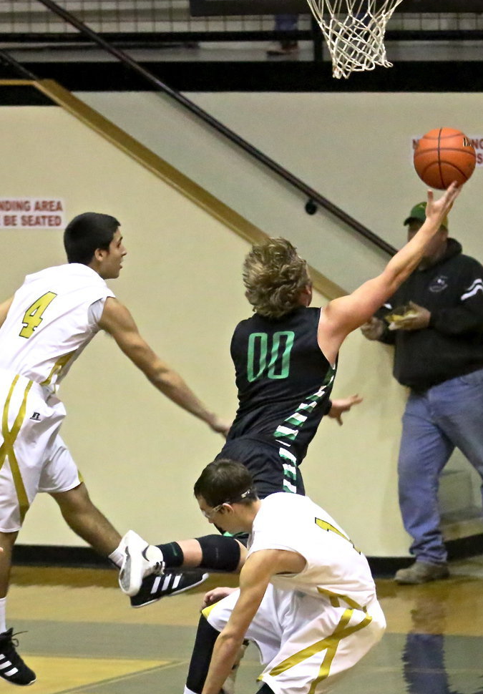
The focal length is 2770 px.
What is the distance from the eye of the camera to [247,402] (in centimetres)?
1068

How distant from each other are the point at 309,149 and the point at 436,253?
229cm

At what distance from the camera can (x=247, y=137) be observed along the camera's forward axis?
19.2 meters

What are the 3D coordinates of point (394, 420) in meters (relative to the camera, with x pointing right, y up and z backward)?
(0.96, -0.46, -17.38)

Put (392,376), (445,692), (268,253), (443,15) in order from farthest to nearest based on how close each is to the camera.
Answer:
(443,15)
(392,376)
(445,692)
(268,253)

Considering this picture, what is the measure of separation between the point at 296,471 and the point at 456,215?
8.42m

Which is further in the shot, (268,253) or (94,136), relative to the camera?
(94,136)

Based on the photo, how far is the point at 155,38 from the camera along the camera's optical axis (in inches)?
832

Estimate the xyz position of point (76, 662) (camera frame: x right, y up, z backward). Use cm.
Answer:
(-83, -159, -1388)

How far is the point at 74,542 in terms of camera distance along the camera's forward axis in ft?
60.9

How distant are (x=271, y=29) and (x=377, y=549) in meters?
5.10

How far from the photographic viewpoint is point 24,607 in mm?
16365

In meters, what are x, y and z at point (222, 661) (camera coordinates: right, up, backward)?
(-0.06, -1.02, -8.97)

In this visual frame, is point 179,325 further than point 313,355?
Yes

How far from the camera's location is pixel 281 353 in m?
10.4

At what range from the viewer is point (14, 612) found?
53.0ft

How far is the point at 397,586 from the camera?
665 inches

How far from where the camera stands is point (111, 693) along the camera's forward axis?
12.8 metres

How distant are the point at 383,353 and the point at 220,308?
1.23 metres

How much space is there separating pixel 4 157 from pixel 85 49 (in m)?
3.51

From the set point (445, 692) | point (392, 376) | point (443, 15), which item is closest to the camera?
point (445, 692)

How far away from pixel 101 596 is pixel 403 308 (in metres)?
2.56

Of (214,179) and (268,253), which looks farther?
(214,179)
